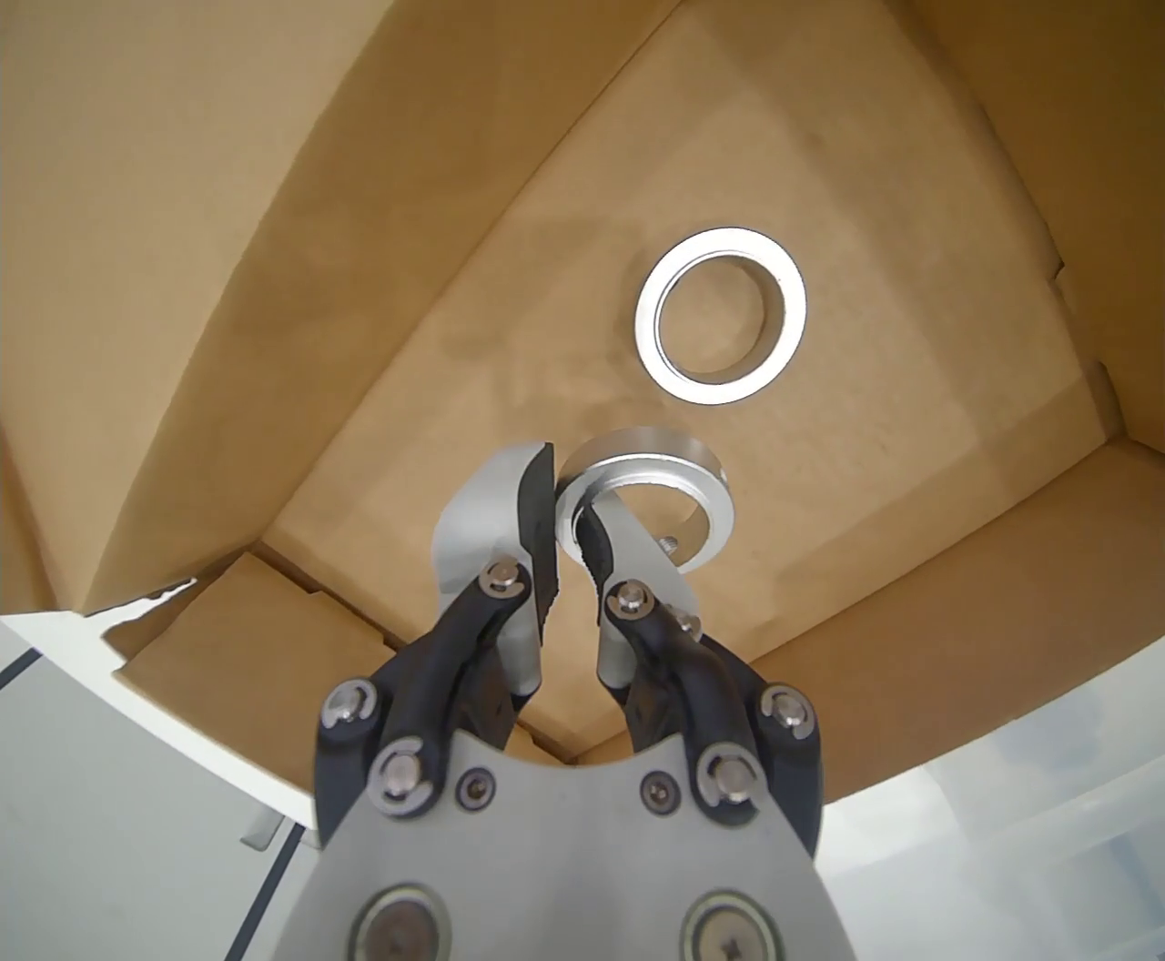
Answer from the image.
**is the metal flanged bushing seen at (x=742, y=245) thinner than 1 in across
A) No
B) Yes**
A

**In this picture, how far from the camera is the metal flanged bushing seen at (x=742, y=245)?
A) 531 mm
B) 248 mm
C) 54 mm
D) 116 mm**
D

